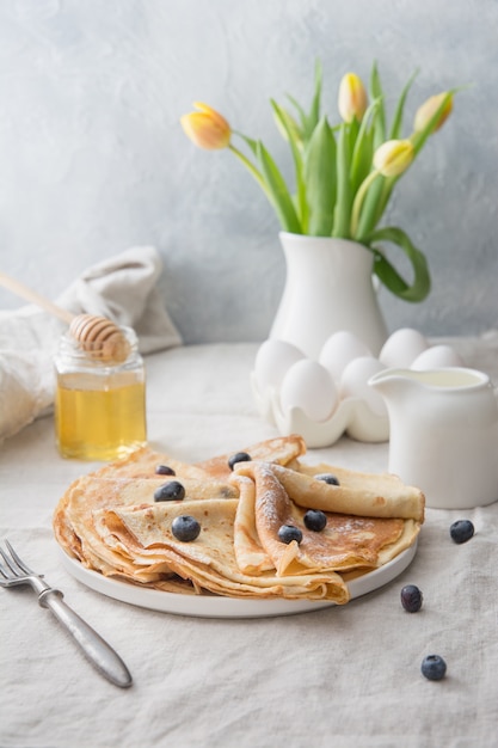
[request] Please identify which of the white plate and the bouquet of tulip is nearest the camera.
[reply] the white plate
[request] Please identify which of the point at [13, 387] and the point at [416, 32] is nearest the camera.
[reply] the point at [13, 387]
[request] Please identify which of the white ceramic egg holder at [351, 408] and the point at [127, 75] is nearest the camera.
[reply] the white ceramic egg holder at [351, 408]
[request] distance camera the glass honey jar
[reply] 119 centimeters
[request] Find the distance between the point at [339, 178] and the camera.
[reply] 134 centimeters
[request] The bouquet of tulip at [338, 166] to the white plate at [228, 602], how far?
[reply] 53 centimeters
[request] how far between the white ceramic egg holder at [351, 408] and the point at [339, 178]
[reply] 23 centimeters
[request] What is the Euclidean distance between the point at [416, 32] and the glass honey jar at [99, 402]?
[reply] 54 centimeters
